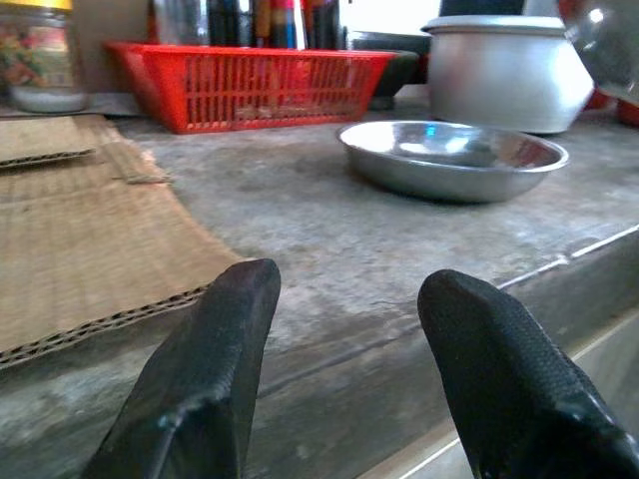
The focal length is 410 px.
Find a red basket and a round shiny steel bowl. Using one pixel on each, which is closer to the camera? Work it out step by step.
Red basket: at (198, 89), depth ≈ 40.5 cm
Round shiny steel bowl: at (495, 154), depth ≈ 33.9 cm
Depths: 33.9 < 40.5
Closer: round shiny steel bowl
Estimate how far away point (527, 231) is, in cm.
23.7
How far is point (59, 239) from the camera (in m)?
0.186
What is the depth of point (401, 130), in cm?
36.4
